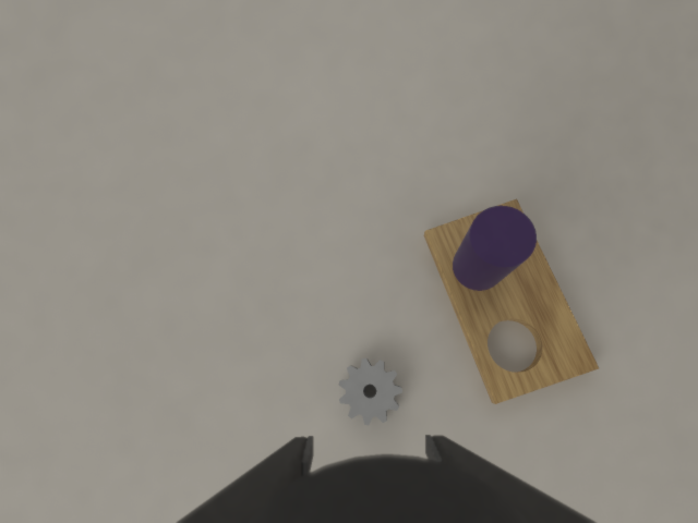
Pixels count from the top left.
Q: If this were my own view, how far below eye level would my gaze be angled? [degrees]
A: 74
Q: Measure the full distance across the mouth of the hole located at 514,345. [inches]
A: 1.0
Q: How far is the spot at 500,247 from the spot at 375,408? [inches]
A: 3.7
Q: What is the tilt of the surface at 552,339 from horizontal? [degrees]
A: 0
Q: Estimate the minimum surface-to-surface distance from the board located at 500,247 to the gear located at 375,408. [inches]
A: 1.5
